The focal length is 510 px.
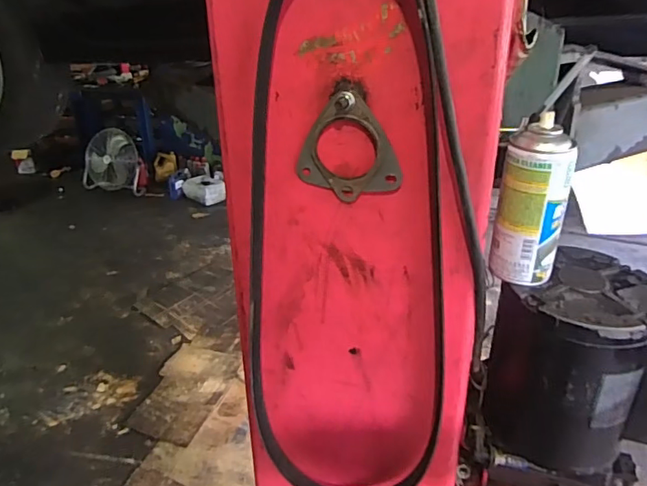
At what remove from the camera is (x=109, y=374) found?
2525mm

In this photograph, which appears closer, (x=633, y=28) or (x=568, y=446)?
(x=568, y=446)

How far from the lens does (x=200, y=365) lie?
2543mm

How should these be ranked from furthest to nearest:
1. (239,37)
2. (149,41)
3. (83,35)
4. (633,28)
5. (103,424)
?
(103,424) → (149,41) → (83,35) → (633,28) → (239,37)

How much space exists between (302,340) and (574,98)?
486 millimetres

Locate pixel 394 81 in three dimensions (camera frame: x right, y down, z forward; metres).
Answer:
(0.064, -0.148, 0.466)

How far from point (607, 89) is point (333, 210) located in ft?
1.800

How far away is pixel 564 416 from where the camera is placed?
60.8cm

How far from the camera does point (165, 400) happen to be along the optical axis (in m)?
2.354

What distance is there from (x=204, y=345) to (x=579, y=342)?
2372 mm

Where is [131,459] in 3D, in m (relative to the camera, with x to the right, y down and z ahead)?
(-0.802, 0.891, 2.107)

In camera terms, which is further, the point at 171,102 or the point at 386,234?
the point at 171,102

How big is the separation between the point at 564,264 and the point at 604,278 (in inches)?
1.64

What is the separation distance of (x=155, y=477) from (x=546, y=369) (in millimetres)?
1880

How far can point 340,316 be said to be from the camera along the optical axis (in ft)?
2.017

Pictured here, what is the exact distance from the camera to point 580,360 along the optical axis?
1.847 feet

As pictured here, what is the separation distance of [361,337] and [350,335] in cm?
1.3

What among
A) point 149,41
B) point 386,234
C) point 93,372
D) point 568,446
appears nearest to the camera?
point 386,234

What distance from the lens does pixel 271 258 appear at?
59.9cm

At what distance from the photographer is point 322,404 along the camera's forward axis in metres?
0.690

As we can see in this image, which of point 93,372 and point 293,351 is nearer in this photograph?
point 293,351

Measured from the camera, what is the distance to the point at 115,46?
5.268ft

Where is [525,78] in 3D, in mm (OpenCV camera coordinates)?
(241, -200, 627)
